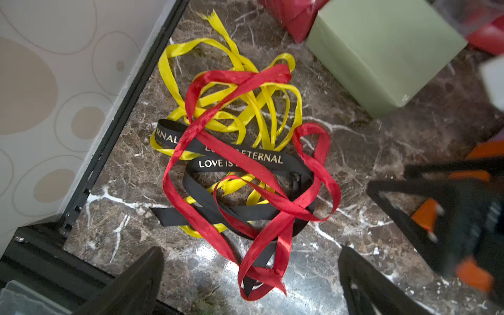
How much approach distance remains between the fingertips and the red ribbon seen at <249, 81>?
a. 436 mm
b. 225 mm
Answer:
b
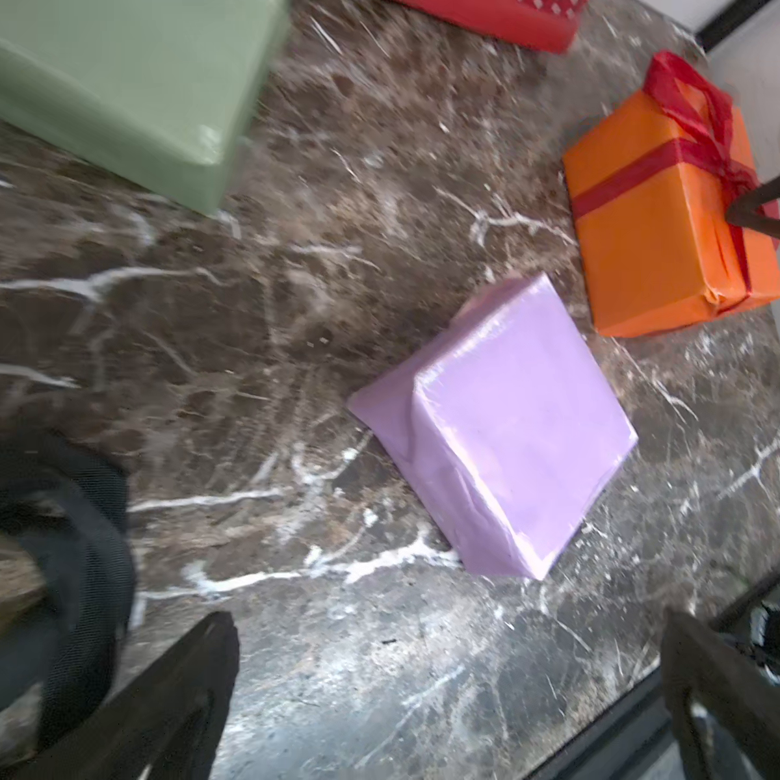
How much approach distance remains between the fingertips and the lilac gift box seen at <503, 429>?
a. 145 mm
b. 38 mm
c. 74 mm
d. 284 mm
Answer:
a
